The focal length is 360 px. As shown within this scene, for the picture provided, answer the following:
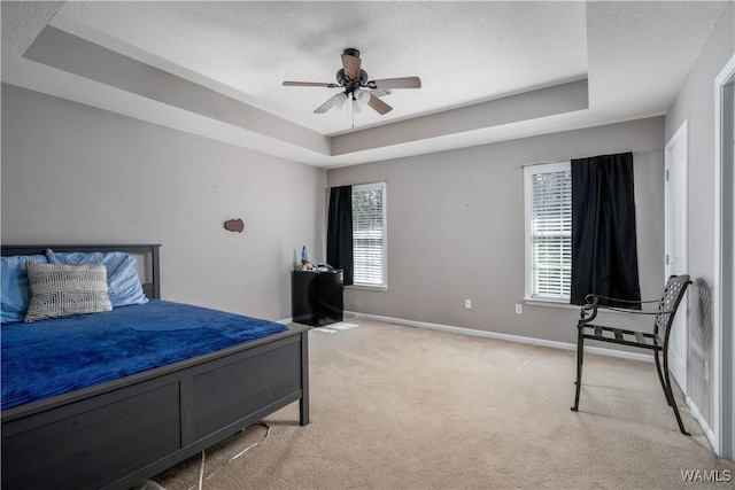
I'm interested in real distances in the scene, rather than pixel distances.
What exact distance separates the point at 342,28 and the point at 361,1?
0.30 meters

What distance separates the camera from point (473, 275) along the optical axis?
15.1 feet

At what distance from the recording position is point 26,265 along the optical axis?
2.63 meters

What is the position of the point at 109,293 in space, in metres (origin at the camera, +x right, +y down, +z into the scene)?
(-2.09, 0.39, 2.96)

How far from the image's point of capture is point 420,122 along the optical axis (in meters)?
4.30

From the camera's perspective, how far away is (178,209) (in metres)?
3.90

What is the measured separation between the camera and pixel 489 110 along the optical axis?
382cm

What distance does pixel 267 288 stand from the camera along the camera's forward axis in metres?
4.87

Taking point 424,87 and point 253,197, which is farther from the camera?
point 253,197

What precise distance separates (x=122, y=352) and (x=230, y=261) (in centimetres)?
275

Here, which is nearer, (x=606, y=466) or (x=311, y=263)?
(x=606, y=466)

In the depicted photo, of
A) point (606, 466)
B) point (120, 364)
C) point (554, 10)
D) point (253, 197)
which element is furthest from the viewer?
point (253, 197)

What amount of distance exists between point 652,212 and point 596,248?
57 cm

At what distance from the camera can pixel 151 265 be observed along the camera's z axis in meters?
3.62

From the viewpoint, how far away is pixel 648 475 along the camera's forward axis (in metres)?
1.86

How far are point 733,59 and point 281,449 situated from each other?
3.12 metres

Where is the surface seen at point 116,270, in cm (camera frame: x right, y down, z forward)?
(-216, 22, 314)

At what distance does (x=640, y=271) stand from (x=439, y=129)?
2516 mm

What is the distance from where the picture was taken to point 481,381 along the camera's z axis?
3.10 m

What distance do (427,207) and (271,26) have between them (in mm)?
3024

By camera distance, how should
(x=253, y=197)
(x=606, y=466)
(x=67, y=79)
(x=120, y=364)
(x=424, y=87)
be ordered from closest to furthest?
1. (x=120, y=364)
2. (x=606, y=466)
3. (x=67, y=79)
4. (x=424, y=87)
5. (x=253, y=197)

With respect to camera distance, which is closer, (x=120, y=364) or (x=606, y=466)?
(x=120, y=364)

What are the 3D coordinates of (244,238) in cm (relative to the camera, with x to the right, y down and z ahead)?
(-155, -9, 458)
